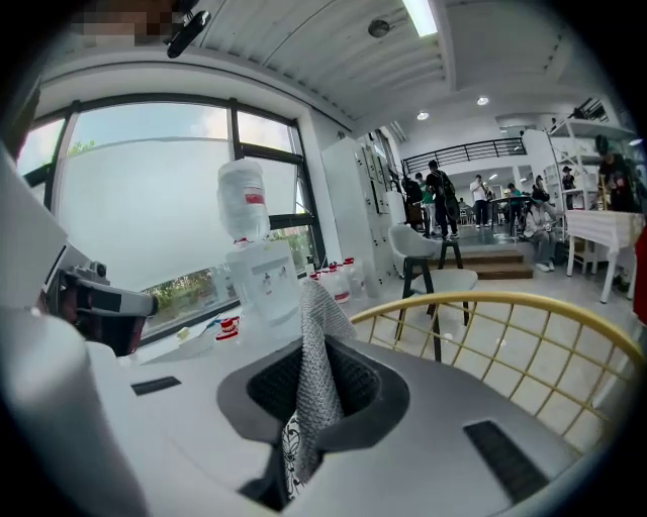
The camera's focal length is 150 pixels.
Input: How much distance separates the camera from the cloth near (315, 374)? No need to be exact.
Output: 81 millimetres
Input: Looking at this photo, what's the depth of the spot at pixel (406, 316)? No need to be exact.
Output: 1213 millimetres
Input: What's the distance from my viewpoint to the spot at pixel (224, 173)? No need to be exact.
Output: 681 millimetres
